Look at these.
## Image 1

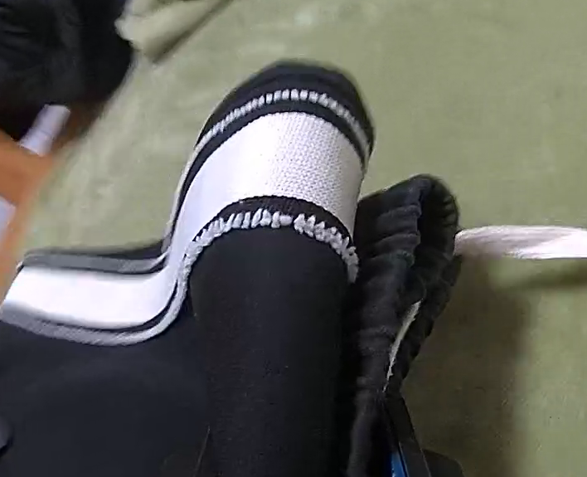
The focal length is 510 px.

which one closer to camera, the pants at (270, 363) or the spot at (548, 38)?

pants at (270, 363)

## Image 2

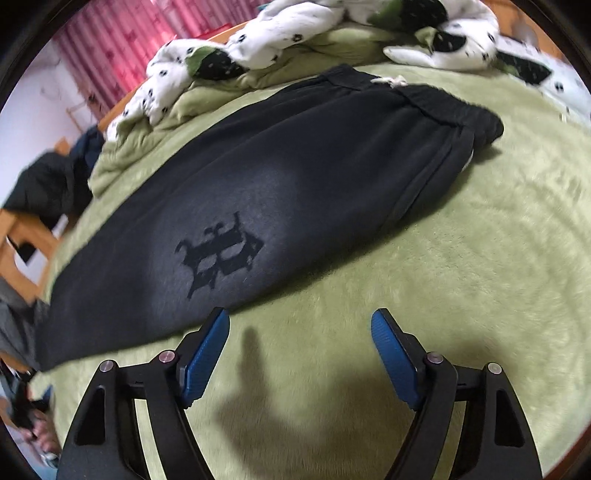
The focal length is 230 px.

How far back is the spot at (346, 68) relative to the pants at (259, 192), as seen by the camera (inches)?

4.1

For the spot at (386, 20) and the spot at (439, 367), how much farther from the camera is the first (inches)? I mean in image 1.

6.3

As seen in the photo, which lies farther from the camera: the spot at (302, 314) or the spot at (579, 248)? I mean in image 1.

spot at (579, 248)

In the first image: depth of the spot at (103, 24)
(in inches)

34.2

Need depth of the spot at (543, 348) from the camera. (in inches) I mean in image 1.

5.9

